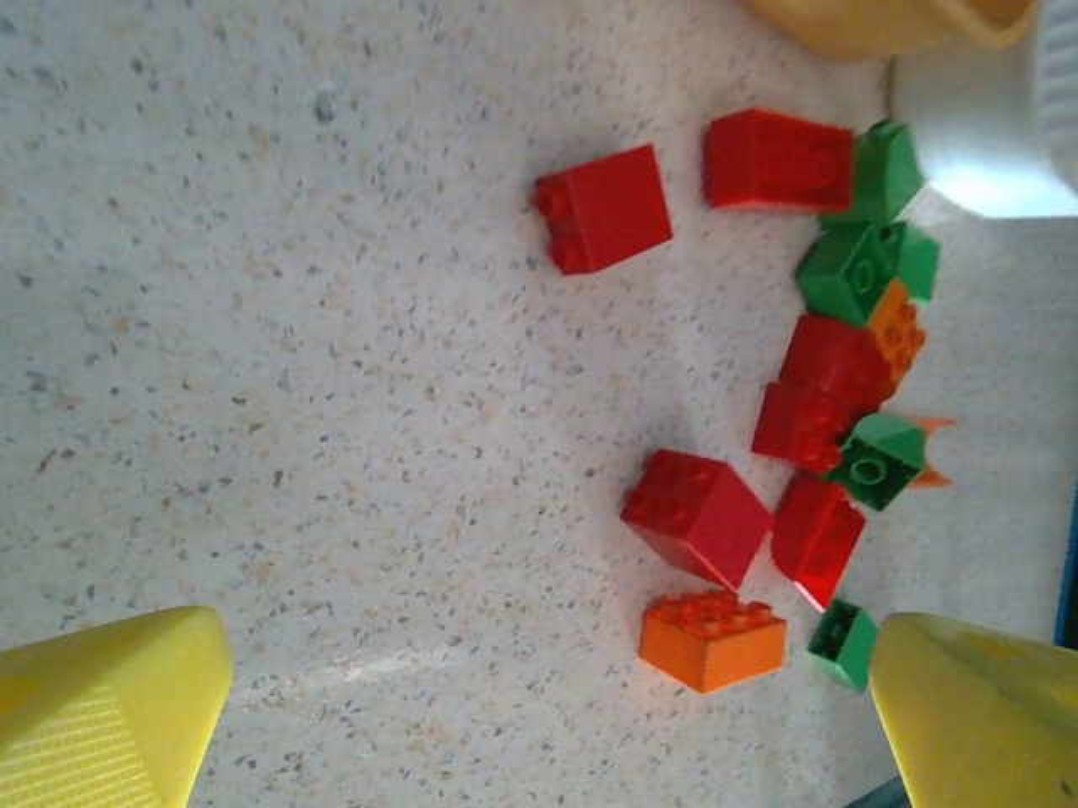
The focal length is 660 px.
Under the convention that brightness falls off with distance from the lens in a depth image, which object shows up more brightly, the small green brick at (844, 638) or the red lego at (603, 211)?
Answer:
the red lego
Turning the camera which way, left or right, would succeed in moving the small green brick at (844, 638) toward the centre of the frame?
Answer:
right
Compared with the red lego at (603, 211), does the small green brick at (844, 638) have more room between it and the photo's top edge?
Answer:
yes
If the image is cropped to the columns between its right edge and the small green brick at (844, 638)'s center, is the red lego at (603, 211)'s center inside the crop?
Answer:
no
